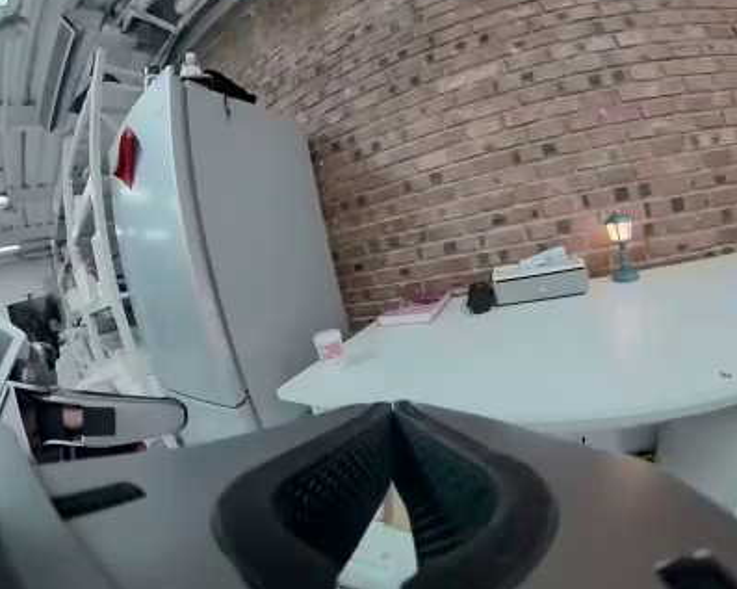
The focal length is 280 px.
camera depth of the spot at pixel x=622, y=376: 28 cm
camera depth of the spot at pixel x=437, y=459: 8 cm
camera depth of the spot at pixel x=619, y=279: 58 cm
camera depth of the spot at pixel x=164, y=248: 61 cm
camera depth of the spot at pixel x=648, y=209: 56 cm
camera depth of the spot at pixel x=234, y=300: 67 cm
